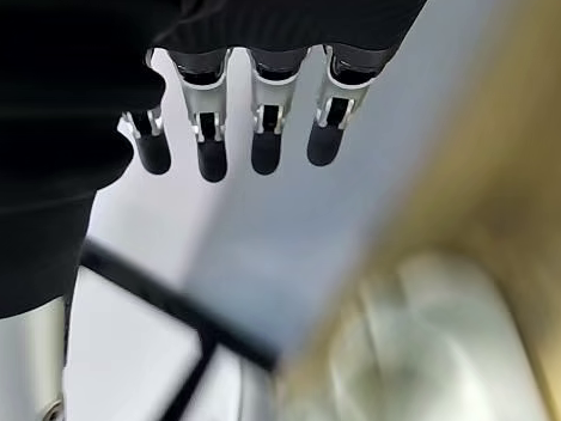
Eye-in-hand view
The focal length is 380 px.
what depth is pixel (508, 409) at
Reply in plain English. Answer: The camera sees pixel (508, 409) at a depth of 19.1 centimeters.
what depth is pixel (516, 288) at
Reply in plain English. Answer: The camera sees pixel (516, 288) at a depth of 24.4 centimeters.
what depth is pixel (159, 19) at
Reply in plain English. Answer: The camera sees pixel (159, 19) at a depth of 5.7 centimeters.
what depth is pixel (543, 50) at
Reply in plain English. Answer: The camera sees pixel (543, 50) at a depth of 26.9 centimeters.
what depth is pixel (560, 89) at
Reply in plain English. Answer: The camera sees pixel (560, 89) at a depth of 26.0 centimeters.
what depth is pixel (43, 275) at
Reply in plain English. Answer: The camera sees pixel (43, 275) at a depth of 6.3 centimeters.
